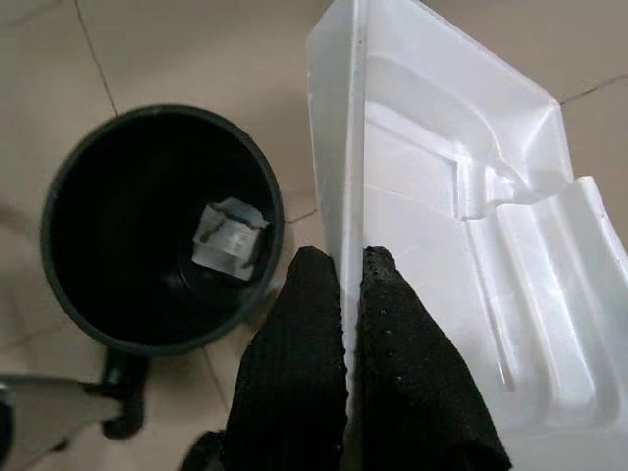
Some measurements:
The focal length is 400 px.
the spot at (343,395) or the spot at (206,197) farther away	The spot at (206,197)
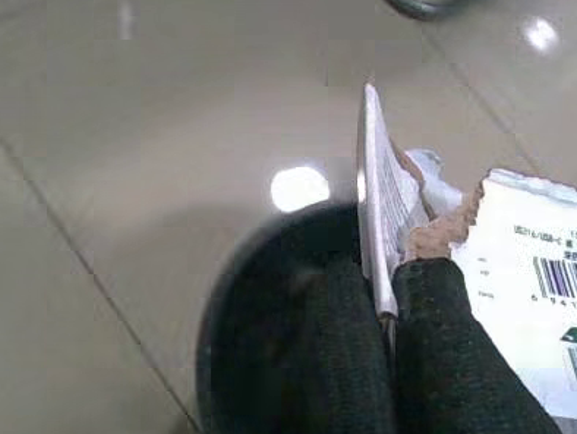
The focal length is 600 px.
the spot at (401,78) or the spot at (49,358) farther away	The spot at (401,78)
